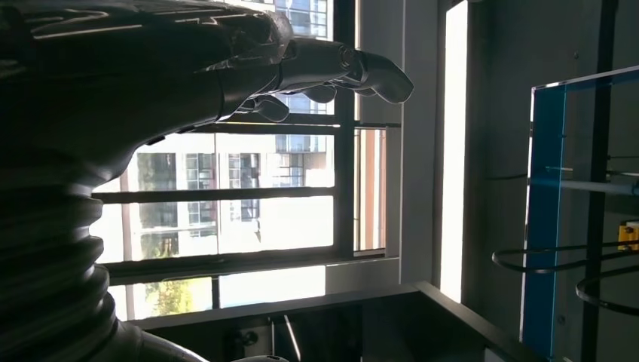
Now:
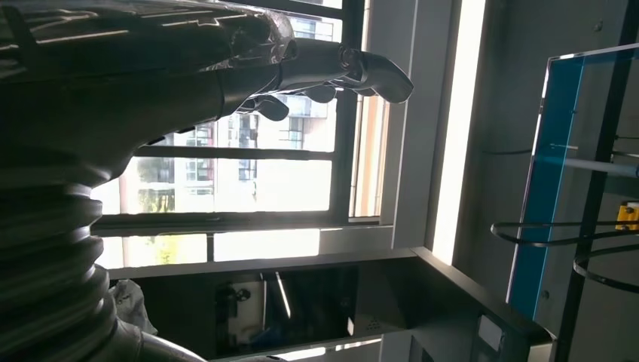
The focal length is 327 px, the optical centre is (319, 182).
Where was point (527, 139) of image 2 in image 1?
[521, 163]
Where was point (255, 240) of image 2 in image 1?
[260, 280]
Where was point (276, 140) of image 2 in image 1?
[278, 177]
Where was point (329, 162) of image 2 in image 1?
[331, 197]
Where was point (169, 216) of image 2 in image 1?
[172, 261]
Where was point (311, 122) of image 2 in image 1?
[311, 157]
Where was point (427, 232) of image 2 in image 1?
[434, 264]
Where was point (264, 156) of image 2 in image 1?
[267, 195]
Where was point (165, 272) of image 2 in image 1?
[171, 322]
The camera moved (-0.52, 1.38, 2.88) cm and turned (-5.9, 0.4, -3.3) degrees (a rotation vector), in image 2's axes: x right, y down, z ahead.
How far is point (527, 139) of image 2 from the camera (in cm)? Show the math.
In image 1: (521, 163)
Lens distortion: small
Corrected for the turn = (521, 163) rotated by (5.9, -0.4, 3.3) degrees = (521, 141)
Parallax in x = 521 − 527 = -6 px, too small to triangulate
Depth ≈ 206.3 cm
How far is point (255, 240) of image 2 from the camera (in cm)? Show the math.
In image 1: (260, 280)
Lens distortion: small
Corrected for the turn = (260, 280) rotated by (5.9, -0.4, 3.3) degrees = (255, 241)
Parallax in y = 241 − 240 = 1 px, too small to triangulate
Depth ≈ 297.3 cm
